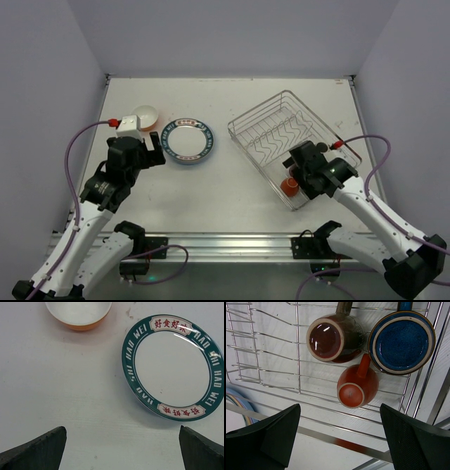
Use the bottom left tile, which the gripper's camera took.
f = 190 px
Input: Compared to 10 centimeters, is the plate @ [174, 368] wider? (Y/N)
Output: Y
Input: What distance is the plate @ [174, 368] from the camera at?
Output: 36.6 centimeters
